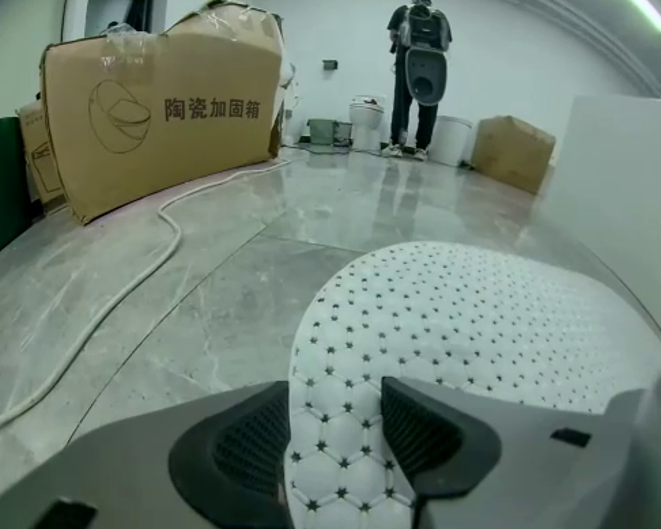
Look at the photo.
Between the point at [286, 340] and the point at [293, 456], the lens is nearest to the point at [293, 456].
Taking depth into account, the point at [472, 324] and the point at [346, 253] are 14.2 centimeters apart.
The vector from the point at [363, 114] to the point at [264, 186] has a length of 184.4 centimeters.
